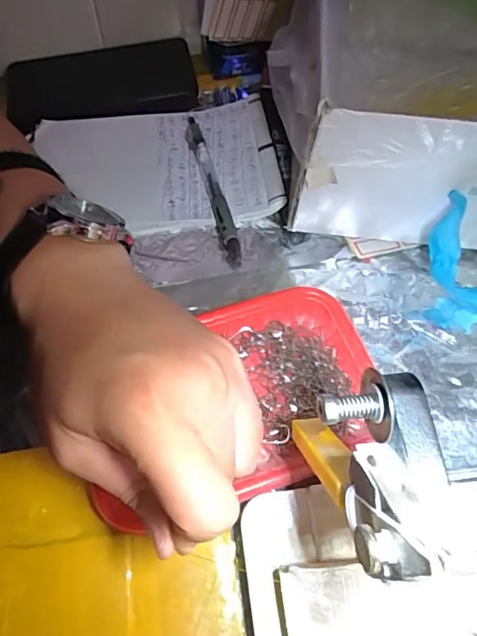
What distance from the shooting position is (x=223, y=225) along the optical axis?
0.331 m

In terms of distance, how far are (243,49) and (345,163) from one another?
0.660 ft

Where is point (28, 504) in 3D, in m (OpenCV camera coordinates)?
(-0.113, 0.100, 0.249)

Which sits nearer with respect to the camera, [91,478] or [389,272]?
[91,478]

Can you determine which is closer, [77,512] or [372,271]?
[77,512]

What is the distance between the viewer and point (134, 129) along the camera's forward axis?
39.0 centimetres

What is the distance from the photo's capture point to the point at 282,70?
0.963ft

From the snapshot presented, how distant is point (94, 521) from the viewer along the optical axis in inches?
9.66

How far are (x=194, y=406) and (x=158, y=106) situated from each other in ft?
1.015

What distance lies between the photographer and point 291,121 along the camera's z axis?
28.4cm

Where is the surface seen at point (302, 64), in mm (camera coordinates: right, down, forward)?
(36, -144, 269)

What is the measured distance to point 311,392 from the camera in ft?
0.915

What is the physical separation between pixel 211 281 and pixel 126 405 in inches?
6.76

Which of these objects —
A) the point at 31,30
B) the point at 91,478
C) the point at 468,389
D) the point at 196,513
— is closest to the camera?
the point at 196,513

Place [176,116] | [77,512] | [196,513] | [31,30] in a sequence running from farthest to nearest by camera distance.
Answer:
[31,30], [176,116], [77,512], [196,513]

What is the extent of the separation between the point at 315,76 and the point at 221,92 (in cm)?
19.1

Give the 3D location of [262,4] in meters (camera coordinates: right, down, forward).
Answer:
(0.019, -0.249, 0.374)

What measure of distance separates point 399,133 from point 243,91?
21.5cm

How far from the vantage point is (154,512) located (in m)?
0.185

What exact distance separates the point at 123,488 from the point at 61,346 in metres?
0.063

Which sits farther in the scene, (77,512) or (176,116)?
(176,116)

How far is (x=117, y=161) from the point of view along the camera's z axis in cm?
38.3

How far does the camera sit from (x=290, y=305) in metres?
0.304
